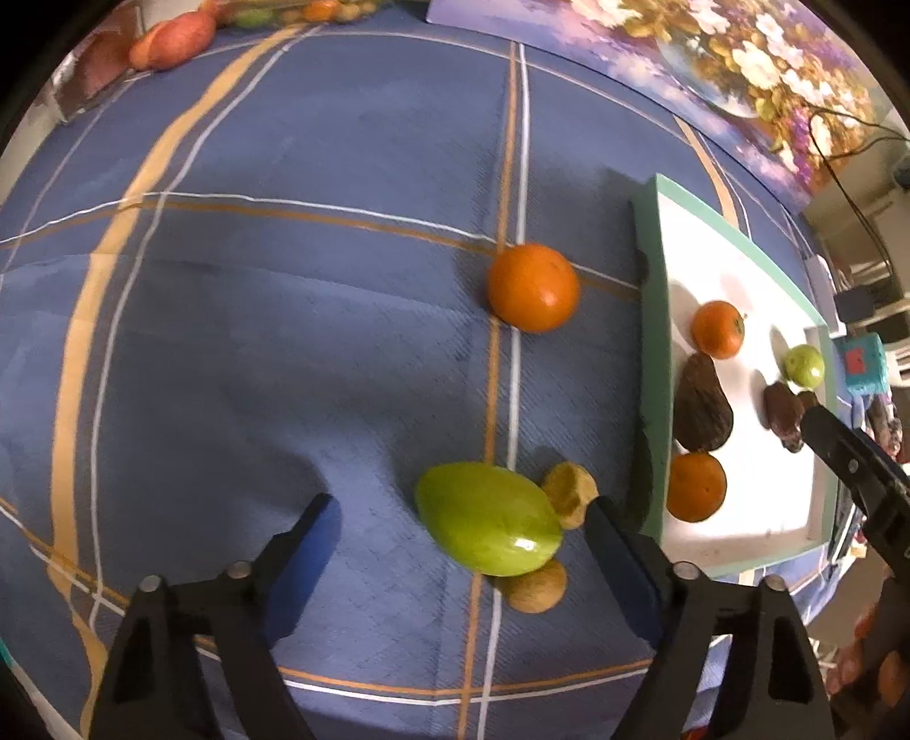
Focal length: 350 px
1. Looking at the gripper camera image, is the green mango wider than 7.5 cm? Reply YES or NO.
NO
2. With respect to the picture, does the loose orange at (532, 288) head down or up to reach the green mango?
down
